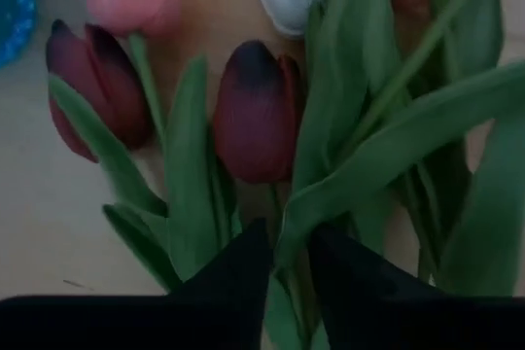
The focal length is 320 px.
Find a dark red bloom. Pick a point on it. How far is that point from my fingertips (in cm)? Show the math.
Where the fingertips would meet: pixel (291, 230), depth ≈ 10.9 cm
Dark red bloom: pixel (257, 111), depth ≈ 9.9 cm
Forward = object depth − fingertip depth = 9.9 − 10.9 = -1.0 cm
Right of the fingertips ≈ -1.2 cm
Down from the fingertips ≈ -3.9 cm
Total distance = √(forward² + right² + down²) = √((-1.0)² + (-1.2)² + (-3.9)²) = 4.2 cm
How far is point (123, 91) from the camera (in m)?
0.111
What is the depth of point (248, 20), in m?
0.125
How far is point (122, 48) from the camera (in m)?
0.120
